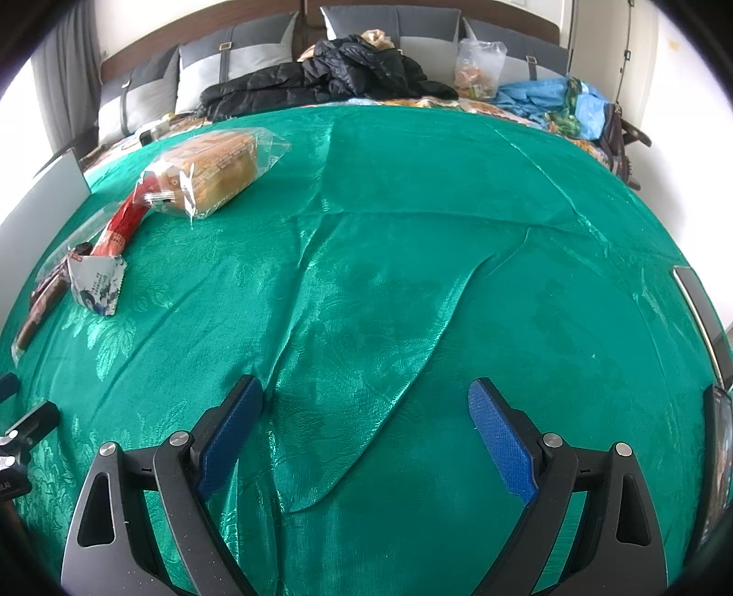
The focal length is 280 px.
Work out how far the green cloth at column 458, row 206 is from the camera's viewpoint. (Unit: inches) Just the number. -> 7.8
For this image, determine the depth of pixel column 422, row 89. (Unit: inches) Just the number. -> 28.7
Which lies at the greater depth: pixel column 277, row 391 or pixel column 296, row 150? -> pixel column 296, row 150
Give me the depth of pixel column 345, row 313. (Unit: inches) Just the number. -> 5.6
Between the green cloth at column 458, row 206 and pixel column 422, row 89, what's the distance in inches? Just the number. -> 33.1
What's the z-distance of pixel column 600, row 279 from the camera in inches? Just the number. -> 6.1
